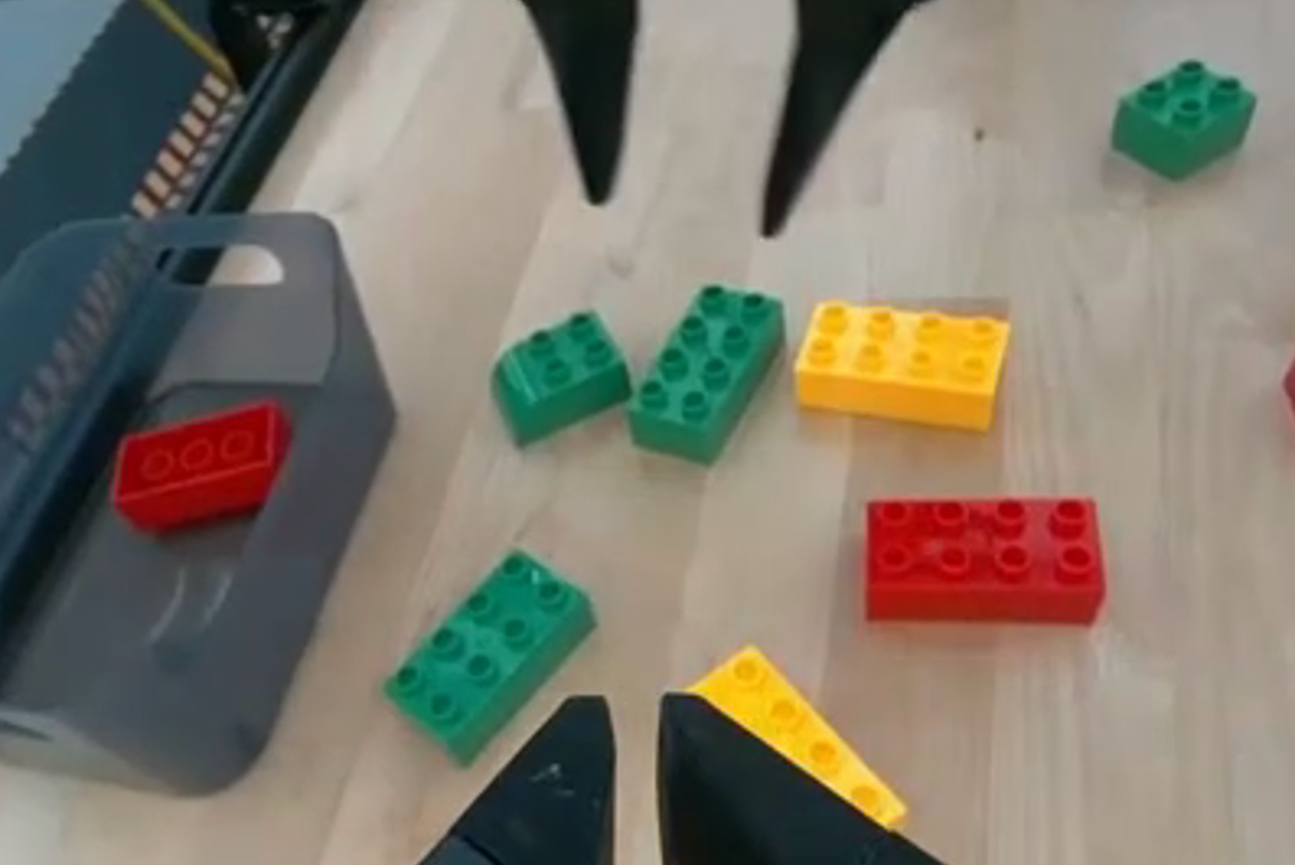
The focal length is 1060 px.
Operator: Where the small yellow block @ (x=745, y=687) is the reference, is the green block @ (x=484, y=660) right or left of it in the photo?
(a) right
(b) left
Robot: b
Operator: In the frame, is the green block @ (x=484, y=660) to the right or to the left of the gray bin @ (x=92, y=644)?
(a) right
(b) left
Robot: a
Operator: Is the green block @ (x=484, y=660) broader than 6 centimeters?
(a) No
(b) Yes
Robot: a
